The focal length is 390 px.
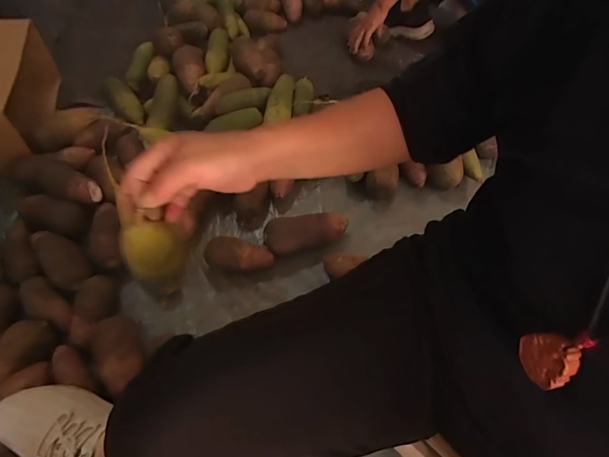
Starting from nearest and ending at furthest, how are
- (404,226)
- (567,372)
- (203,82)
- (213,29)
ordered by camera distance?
(567,372)
(404,226)
(203,82)
(213,29)

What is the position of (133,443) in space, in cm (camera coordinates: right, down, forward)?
(-11.0, 13.8, 25.1)

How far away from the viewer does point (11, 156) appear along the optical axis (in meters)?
0.884

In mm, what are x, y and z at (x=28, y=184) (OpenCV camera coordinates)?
(-602, -96, 852)

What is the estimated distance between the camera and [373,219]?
0.881 metres

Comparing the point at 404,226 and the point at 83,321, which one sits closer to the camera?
the point at 83,321

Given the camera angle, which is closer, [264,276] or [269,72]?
[264,276]

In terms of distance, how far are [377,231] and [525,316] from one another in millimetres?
577

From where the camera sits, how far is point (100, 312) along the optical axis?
0.681m

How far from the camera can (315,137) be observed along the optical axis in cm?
36.6

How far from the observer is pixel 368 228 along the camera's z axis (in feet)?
2.805

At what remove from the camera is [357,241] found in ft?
2.738

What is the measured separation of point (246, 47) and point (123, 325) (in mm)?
757

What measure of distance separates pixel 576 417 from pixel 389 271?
19.1cm

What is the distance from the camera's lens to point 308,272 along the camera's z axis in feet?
2.622

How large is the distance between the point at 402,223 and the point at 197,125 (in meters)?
0.537

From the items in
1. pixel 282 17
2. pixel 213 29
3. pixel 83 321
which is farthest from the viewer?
pixel 282 17

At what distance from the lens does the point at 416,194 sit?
93.9 centimetres

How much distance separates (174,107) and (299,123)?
0.645m

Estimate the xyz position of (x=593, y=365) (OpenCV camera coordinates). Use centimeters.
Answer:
(16.8, 7.9, 22.6)

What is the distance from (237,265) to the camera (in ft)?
2.512

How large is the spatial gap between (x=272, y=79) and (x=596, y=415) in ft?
3.369

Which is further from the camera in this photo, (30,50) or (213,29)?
(213,29)
